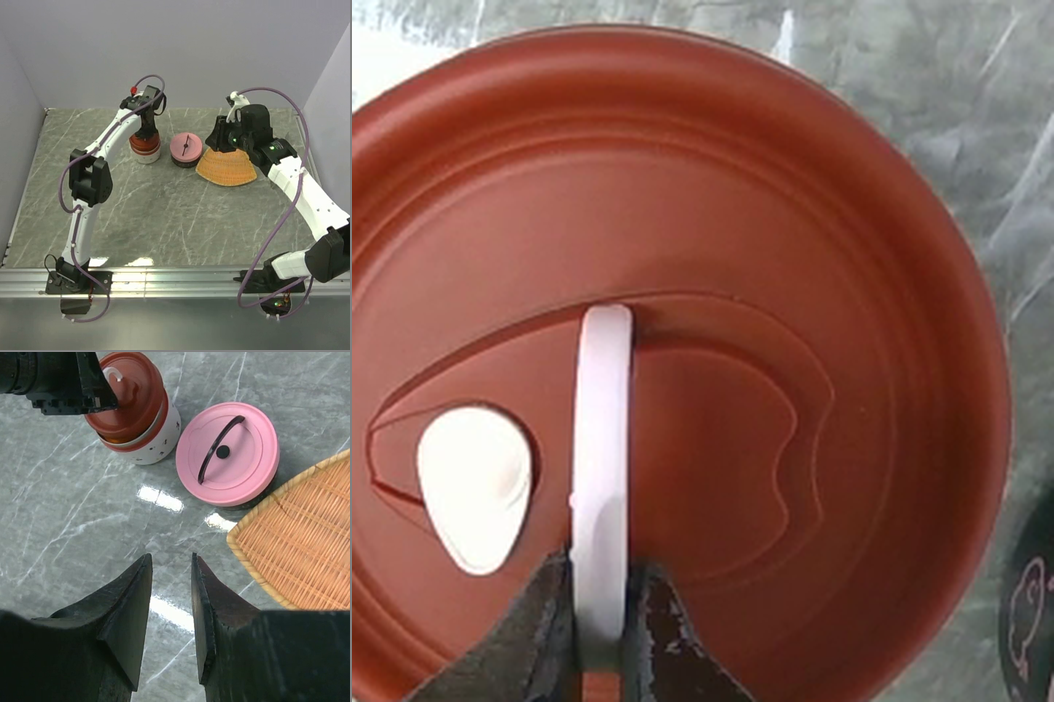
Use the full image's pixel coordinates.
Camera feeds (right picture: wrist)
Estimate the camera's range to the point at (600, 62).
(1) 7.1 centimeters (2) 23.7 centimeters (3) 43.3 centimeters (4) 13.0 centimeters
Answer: (4)
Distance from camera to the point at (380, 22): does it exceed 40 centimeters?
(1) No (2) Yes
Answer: (1)
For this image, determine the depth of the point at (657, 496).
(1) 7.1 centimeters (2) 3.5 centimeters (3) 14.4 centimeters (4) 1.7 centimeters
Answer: (3)
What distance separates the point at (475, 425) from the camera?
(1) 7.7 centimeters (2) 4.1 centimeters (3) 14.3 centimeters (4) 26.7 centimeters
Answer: (3)
